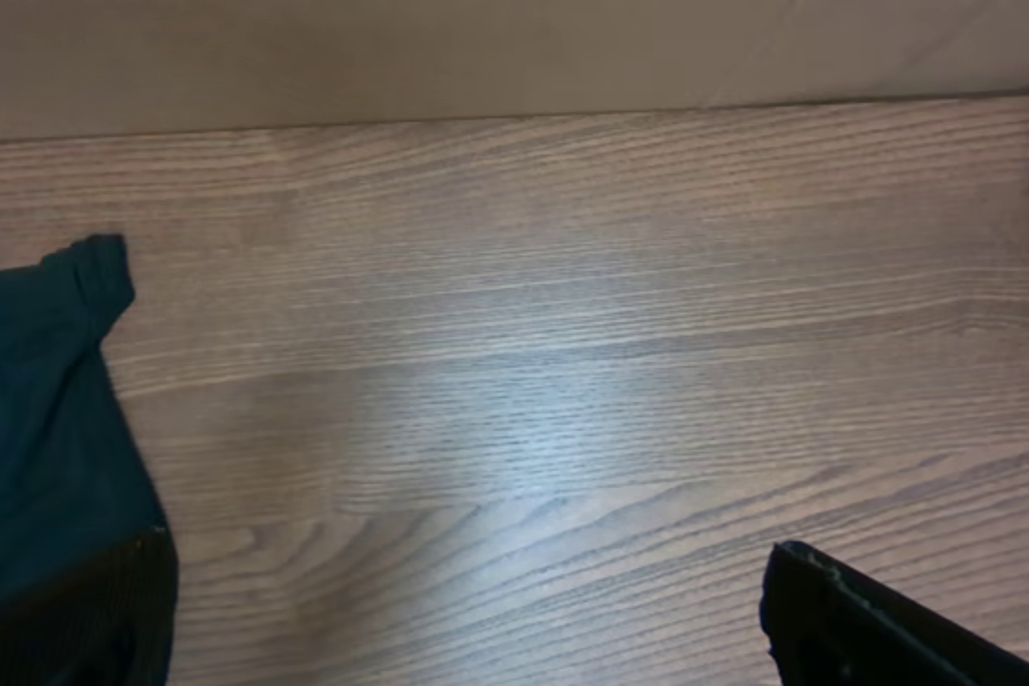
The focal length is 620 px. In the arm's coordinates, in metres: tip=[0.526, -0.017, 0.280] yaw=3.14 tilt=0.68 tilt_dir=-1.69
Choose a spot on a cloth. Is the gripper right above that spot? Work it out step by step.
Cloth: pixel (6, 486)
Going straight down, the gripper lands at: (422, 502)
Offset right in the picture ~ -0.232 m
Offset up in the picture ~ 0.006 m
Picture right, in the arm's axes = (cos(yaw), sin(yaw)) = (cos(3.14), sin(3.14)) = (-1.000, 0.002)
Picture up, in the arm's axes = (-sin(yaw), cos(yaw)) = (-0.002, -1.000)
Move = offset right * picture right + offset up * picture up = -0.232 * (-1.000, 0.002) + 0.006 * (-0.002, -1.000) = (0.232, -0.006) m
Target = tip + move = (0.526, -0.017) + (0.232, -0.006) = (0.758, -0.023) m
Length of the move = sqrt(0.232**2 + (-0.006)**2) = 0.232 m
Lined up (within 0.02 m)? 0.232 >= 0.02, so no
